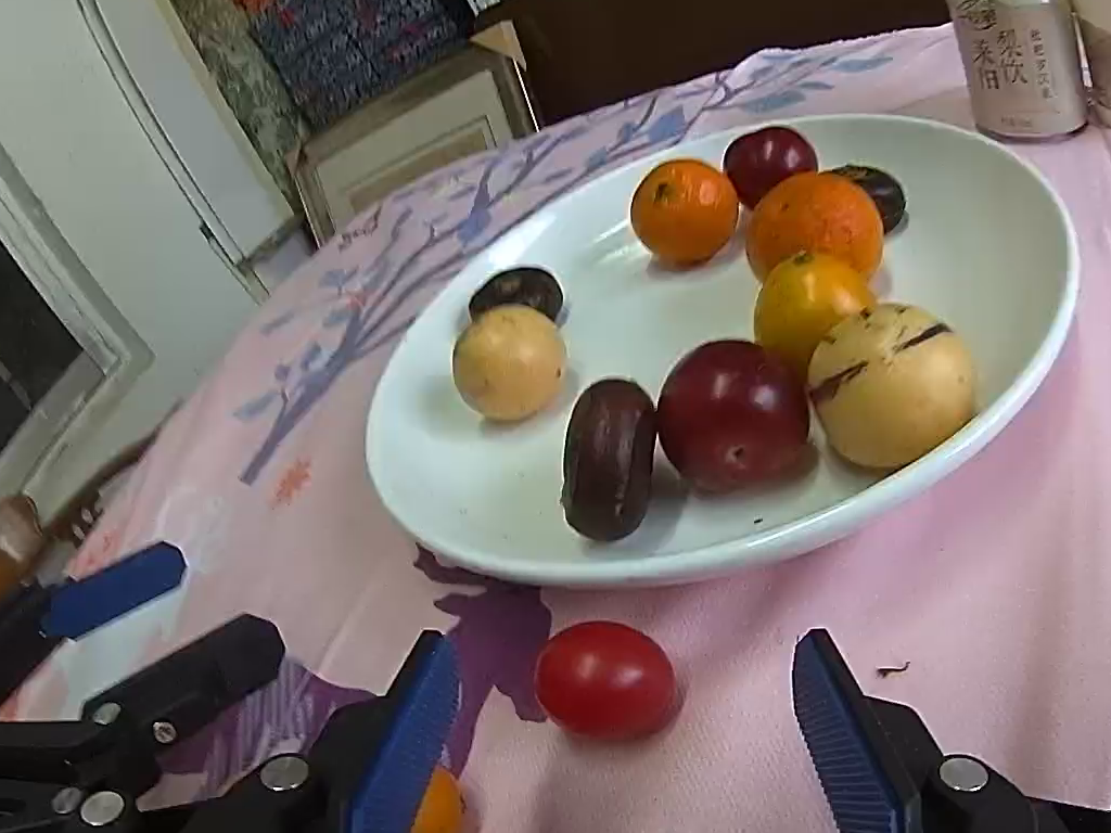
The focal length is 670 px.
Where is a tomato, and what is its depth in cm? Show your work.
Pixel: (602, 680)
Endpoints: (535, 680), (675, 680)
Span in pixels = 675 - 535 = 140 px
Real span ≈ 3.1 cm
Distance = focal length × real span / span in pixels = 670 × 3.1 / 140 = 14.8 cm
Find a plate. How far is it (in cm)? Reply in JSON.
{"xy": [982, 250], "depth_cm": 19.7}
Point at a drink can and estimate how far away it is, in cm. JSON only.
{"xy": [1006, 4], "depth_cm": 21.0}
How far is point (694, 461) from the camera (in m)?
0.16
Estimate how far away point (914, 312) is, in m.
0.14
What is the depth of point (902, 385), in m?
0.14
